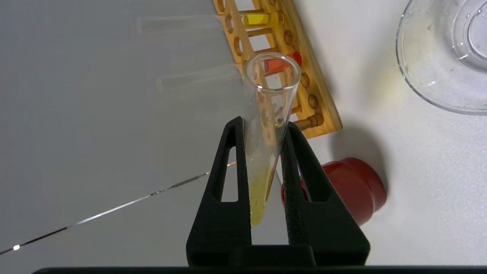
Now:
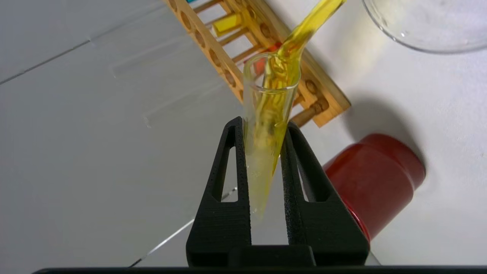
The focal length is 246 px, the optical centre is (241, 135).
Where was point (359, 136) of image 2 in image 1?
[339, 157]
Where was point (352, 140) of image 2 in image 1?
[332, 159]
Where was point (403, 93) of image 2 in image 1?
[391, 131]
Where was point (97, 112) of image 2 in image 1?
[88, 57]
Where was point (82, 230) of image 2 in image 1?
[36, 174]
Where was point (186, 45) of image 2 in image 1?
[197, 22]
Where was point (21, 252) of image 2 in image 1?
out of view
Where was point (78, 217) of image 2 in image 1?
[36, 159]
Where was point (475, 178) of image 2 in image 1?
[422, 213]
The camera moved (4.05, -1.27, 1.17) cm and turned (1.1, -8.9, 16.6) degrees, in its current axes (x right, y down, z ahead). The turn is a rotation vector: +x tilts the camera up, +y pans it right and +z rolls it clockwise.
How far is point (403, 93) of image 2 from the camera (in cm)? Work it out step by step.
Match in image 1: (391, 131)
Lens distortion: small
With the camera's turn undone = (391, 131) rotated by (-1.1, 8.9, -16.6) degrees = (441, 82)
Parallax in x = 441 - 403 = 38 px
Pixels from centre = 441 - 241 = 200 px
Depth = (focal length × move right - pixels from centre × move ahead) / parallax = (246 × 4.05 - 200 × 1.17) / 38 = (996.3 - 234) / 38 = 762.3 / 38 = 20.1 cm
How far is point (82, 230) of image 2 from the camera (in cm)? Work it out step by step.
Match in image 1: (36, 174)
Lens distortion: small
With the camera's turn undone = (36, 174) rotated by (-1.1, 8.9, -16.6) degrees = (110, 221)
Parallax in x = 110 - 82 = 28 px
Pixels from centre = 110 - 241 = -131 px
Depth = (focal length × move right - pixels from centre × move ahead) / parallax = (246 × 4.05 - (-131) × 1.17) / 28 = (996.3 - (-153.27)) / 28 = 1149.57 / 28 = 41.1 cm
